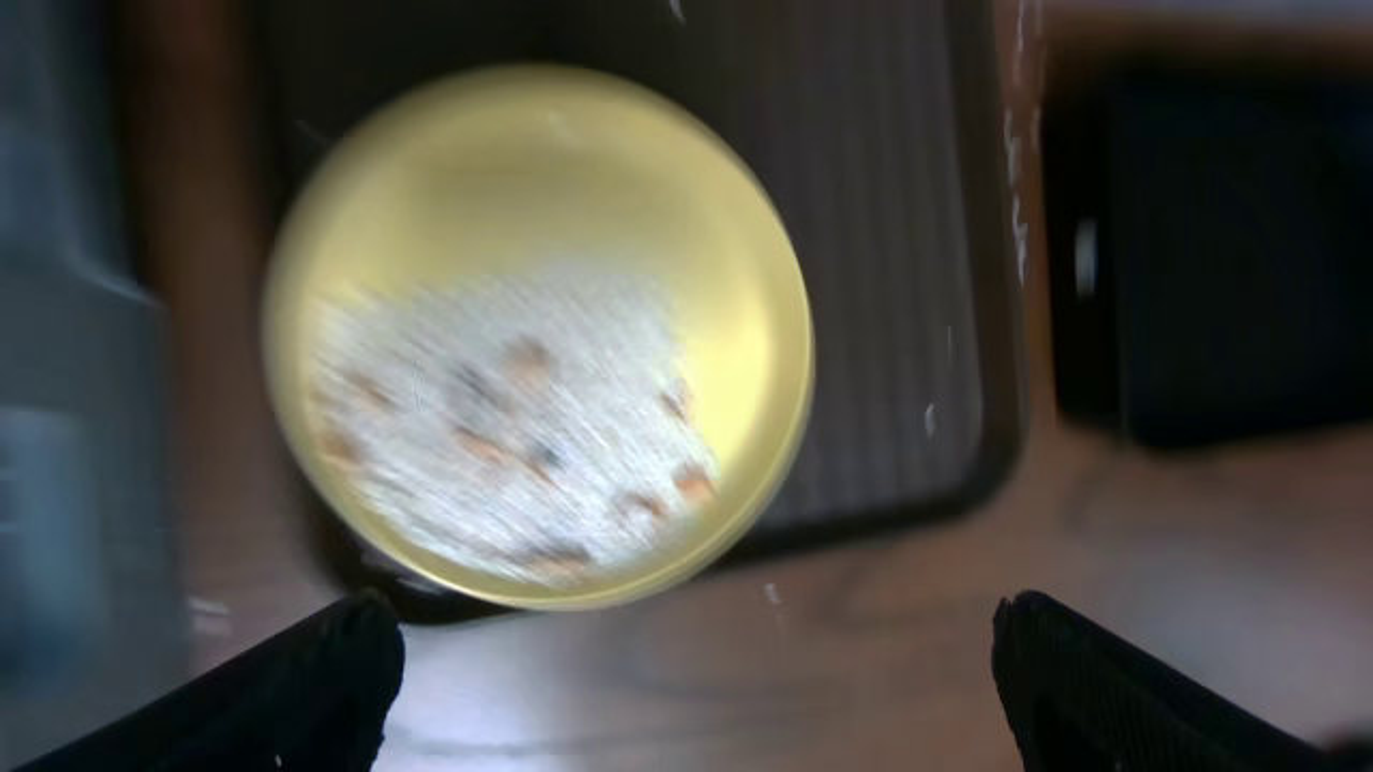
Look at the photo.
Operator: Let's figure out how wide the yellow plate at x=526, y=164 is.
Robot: Approximately 19.0 cm.
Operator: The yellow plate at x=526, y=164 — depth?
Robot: Approximately 25.4 cm.
